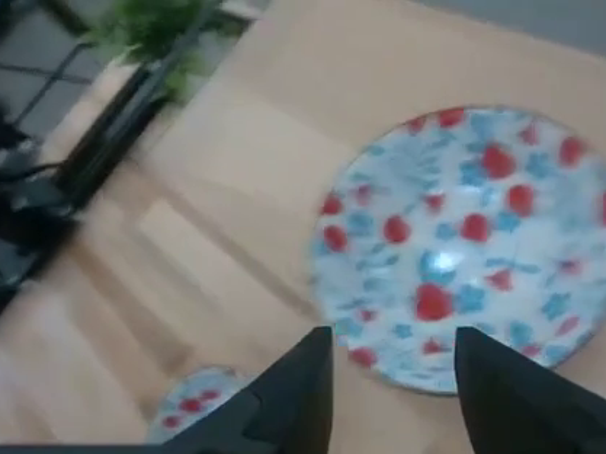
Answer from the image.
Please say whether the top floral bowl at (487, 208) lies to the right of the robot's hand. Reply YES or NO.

YES.

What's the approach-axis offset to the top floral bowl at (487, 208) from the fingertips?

Approximately 96mm.

